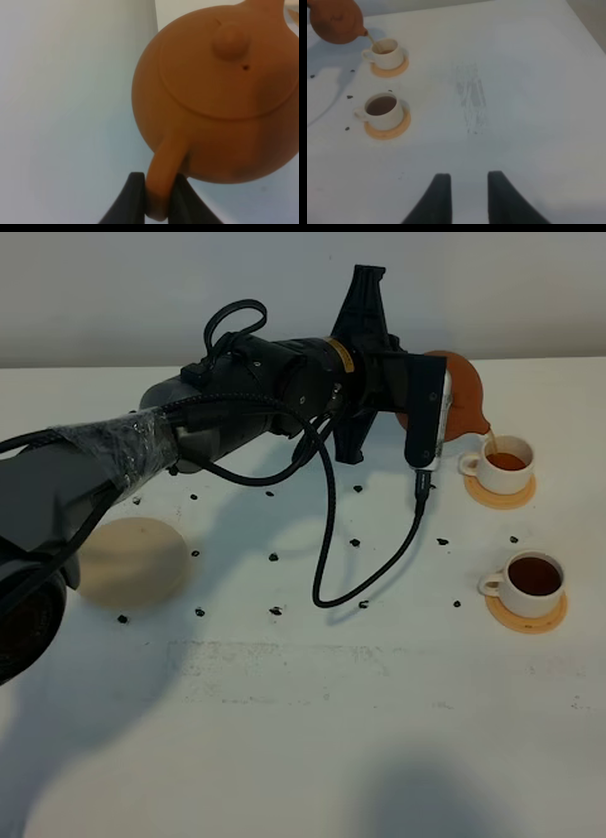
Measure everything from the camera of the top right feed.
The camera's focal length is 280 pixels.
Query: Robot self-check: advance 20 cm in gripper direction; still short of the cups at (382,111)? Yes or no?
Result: yes
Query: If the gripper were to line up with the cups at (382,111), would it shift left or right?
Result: left
